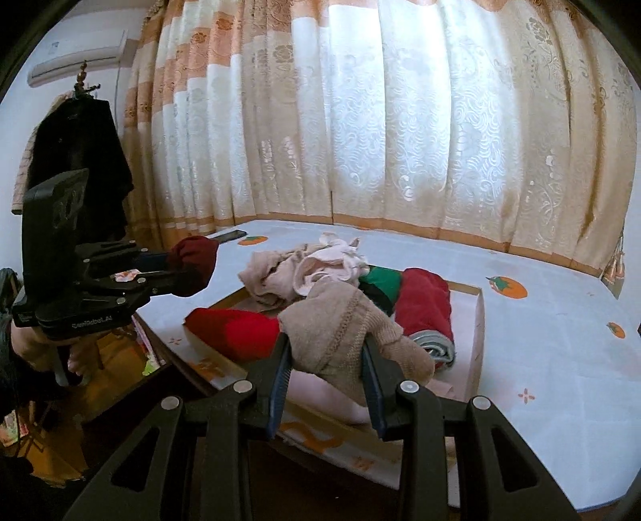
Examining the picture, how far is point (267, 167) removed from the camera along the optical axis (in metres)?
0.764

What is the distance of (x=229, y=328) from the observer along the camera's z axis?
0.732ft

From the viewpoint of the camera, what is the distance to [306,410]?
0.160 m

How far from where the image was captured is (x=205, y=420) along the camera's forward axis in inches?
2.44

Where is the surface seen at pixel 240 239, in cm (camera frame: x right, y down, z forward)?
(-23.7, -10.5, 67.3)

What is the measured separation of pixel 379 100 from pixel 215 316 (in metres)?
0.598

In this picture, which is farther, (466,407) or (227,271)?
(227,271)

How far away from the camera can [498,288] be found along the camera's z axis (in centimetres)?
34.1

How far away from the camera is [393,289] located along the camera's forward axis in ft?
0.980

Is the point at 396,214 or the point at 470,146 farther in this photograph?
the point at 396,214

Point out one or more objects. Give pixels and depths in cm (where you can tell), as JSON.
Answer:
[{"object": "dark red garment", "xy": [196, 256], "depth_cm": 17.9}, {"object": "beige knitted garment", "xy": [337, 316], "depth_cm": 10.7}, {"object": "dark coat", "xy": [81, 152]}, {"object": "dark red roll", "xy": [425, 303], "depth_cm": 23.2}]

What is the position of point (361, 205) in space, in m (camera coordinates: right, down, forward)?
(0.106, -0.198, 0.667)

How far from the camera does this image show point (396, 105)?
0.466 m

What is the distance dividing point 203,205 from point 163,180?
505mm

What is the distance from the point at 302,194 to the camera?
754mm

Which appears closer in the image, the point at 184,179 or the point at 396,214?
the point at 396,214

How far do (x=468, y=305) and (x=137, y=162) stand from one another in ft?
6.003

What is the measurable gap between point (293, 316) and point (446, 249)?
512mm
